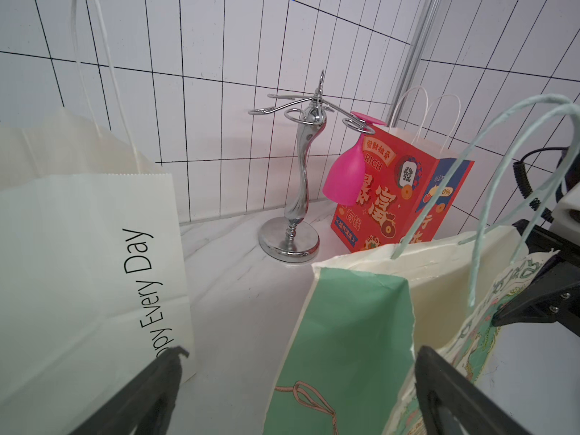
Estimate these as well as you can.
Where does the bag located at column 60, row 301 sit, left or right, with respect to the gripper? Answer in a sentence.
To reach the bag located at column 60, row 301, the hand has to go left.

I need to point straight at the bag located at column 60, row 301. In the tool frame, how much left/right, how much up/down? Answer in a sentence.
The in-plane displacement from the gripper axis to the bag located at column 60, row 301 amounts to 15.4 cm to the left and 3.3 cm down.

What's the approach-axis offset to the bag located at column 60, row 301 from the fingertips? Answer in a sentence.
Moving straight along its axis, the tool tip reaches the level of the bag located at column 60, row 301 after 6.1 cm.

